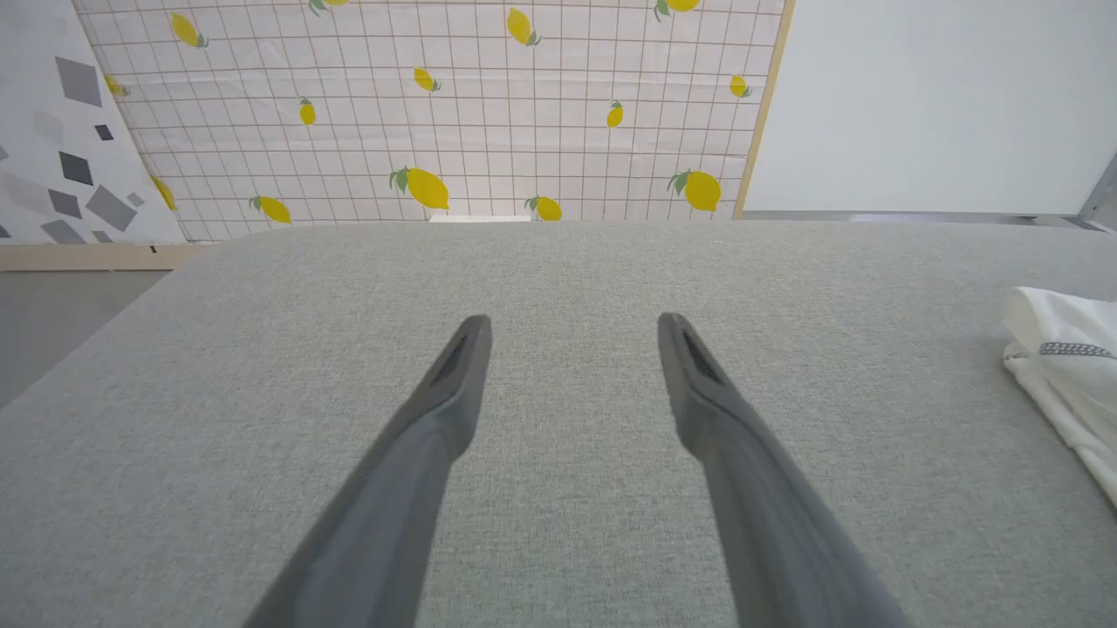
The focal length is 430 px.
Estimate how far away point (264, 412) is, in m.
0.226
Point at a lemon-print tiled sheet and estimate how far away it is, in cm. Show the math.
Pixel: (343, 112)
Opposite edges: (126, 120), (755, 120)
Apparent size = 755 - 126 = 629 px
Real size ≈ 125.2 cm
Depth = focal length * real size / apparent size = 430 * 125.2 / 629 = 85.6 cm
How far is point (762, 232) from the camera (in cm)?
39.8
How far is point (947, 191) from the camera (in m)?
1.134
